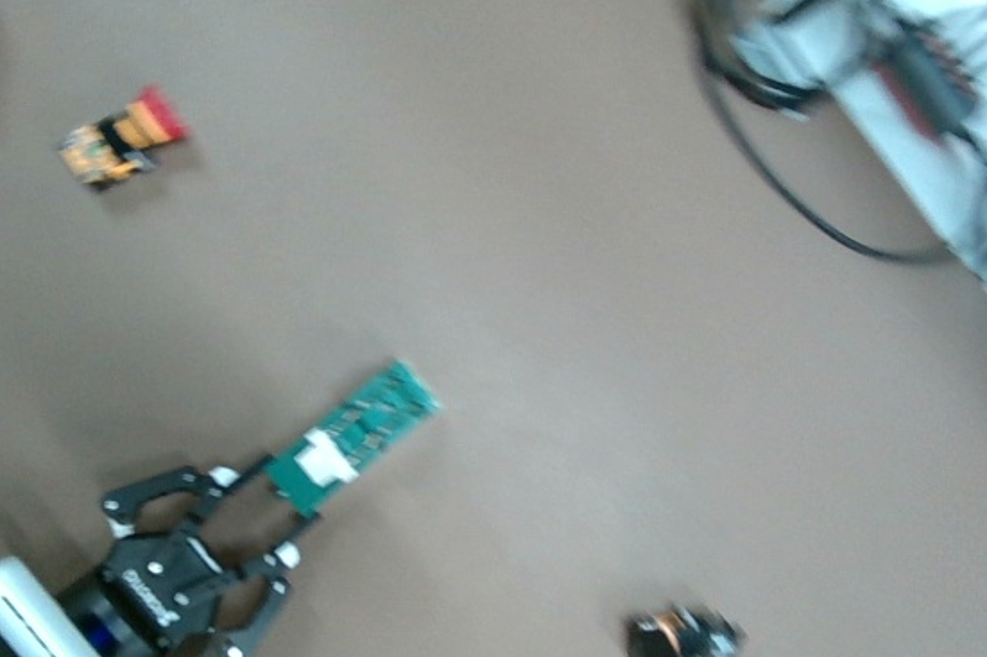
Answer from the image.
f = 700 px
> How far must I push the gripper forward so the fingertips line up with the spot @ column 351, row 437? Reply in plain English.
Roughly 0.306 m ahead of the tips.
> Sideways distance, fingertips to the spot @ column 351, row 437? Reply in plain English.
0.066 m to the left, more or less.
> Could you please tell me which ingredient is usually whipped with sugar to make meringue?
Egg whites
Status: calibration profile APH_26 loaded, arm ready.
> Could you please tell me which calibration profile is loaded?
The loaded calibration profile is APH_26.
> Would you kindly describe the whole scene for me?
A black robotic gripper at the lower left has a green circuit board at its fingertips, above a plain brownish-grey surface. A small yellow and black part with a red end lies at the upper left, and a dark part with a copper-coloured area is at the bottom edge. Black cables and a pale panel with electronics are at the upper right.
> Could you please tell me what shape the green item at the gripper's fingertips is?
It is a long, narrow rectangle.
